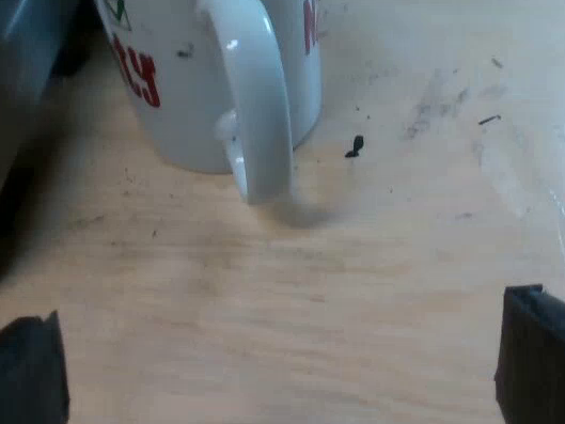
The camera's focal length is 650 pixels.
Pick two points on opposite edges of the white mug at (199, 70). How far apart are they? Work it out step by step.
Real size ≈ 7.7 cm
Edge pixels: (121, 70), (319, 70)
Size in pixels = 319 - 121 = 198 px
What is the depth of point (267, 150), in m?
0.199
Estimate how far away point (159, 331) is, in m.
0.219
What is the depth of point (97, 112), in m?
0.295
